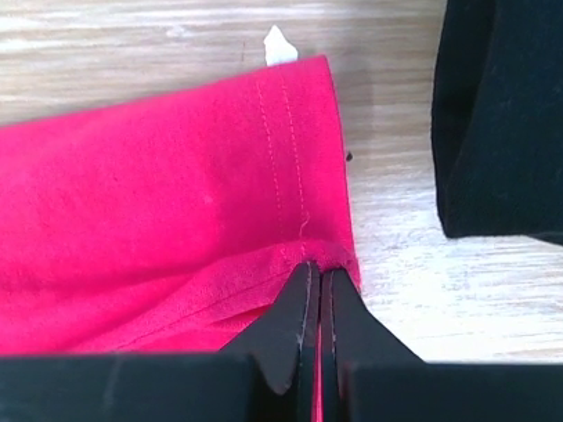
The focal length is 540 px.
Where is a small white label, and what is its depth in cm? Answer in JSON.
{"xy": [280, 47], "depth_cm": 17.2}
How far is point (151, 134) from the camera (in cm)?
16.4
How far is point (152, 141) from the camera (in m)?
0.164
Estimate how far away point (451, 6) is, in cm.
12.3
